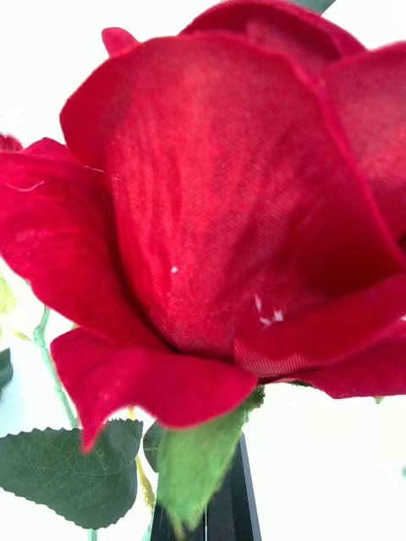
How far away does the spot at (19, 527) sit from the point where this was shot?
28.4cm
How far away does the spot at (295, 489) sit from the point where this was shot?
29.0cm
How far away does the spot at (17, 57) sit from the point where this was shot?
25.4cm
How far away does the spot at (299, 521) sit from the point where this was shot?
29.4cm
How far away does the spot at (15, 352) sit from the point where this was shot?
27.5cm
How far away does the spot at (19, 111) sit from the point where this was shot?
25.8cm
